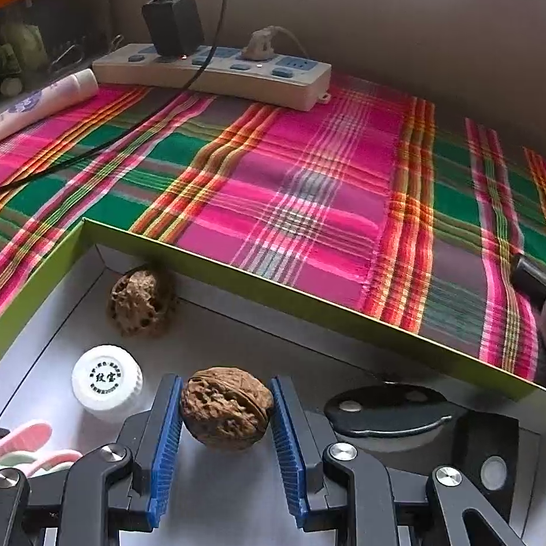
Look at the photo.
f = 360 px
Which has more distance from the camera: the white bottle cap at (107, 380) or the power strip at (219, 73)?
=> The power strip.
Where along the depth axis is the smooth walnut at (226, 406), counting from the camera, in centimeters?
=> About 10.2 cm.
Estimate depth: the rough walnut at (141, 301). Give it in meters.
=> About 0.132 m.
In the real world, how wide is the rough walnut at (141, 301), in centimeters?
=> About 2.7 cm.
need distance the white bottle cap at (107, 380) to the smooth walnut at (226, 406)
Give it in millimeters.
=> About 47 mm.
